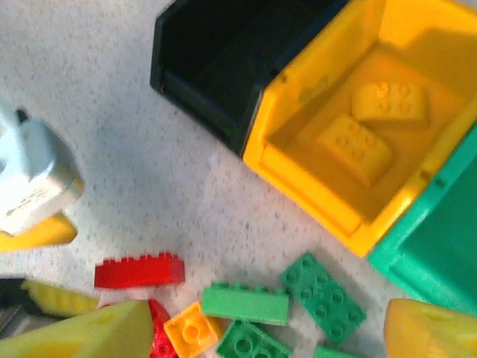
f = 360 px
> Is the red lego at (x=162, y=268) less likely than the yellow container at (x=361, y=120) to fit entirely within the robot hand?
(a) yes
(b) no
(b)
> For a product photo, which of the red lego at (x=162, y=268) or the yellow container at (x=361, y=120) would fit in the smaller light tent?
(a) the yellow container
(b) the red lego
(b)
